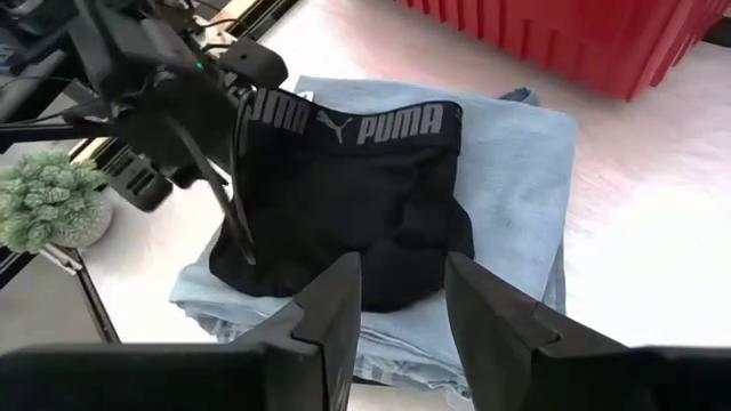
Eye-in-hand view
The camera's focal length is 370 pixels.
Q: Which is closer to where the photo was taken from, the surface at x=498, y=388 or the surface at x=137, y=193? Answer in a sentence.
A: It's the surface at x=498, y=388.
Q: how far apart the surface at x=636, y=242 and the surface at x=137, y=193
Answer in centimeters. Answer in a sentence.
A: The distance is about 44.3 centimeters.
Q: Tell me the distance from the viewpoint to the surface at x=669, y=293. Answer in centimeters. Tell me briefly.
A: Somewhere near 31.8 centimeters.
